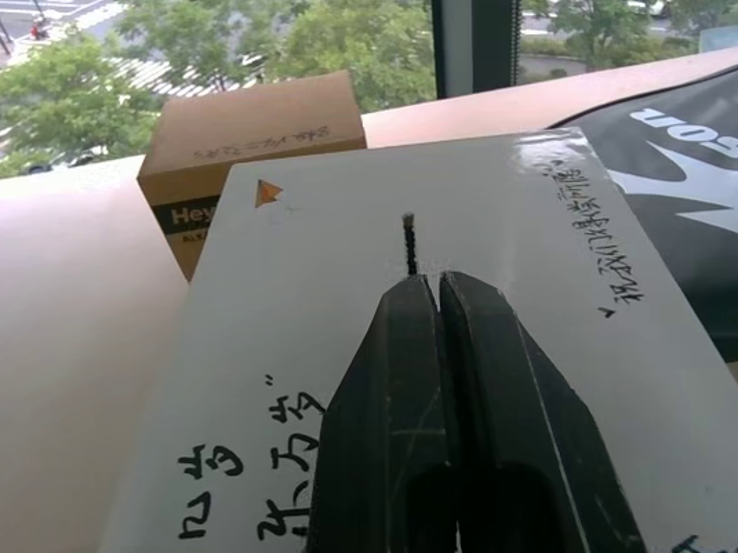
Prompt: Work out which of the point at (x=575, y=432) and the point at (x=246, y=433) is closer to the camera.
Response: The point at (x=575, y=432).

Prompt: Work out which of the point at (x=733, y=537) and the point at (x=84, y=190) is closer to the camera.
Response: The point at (x=733, y=537).

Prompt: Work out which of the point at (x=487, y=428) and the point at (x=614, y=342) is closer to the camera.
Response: The point at (x=487, y=428).

